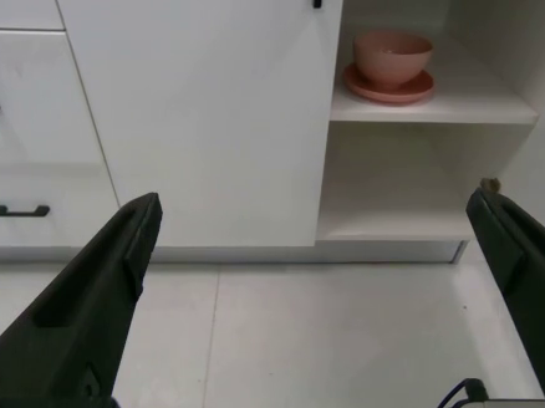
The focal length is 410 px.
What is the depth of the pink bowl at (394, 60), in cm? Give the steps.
Real size ≈ 12.8 cm
Endpoints: (355, 60), (428, 60)
Size in pixels = 428 - 355 = 73 px
Depth = focal length * real size / size in pixels = 410 * 12.8 / 73 = 71.9 cm
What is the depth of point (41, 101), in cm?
63.6
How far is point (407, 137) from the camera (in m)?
1.11
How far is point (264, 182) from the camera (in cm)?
75.8
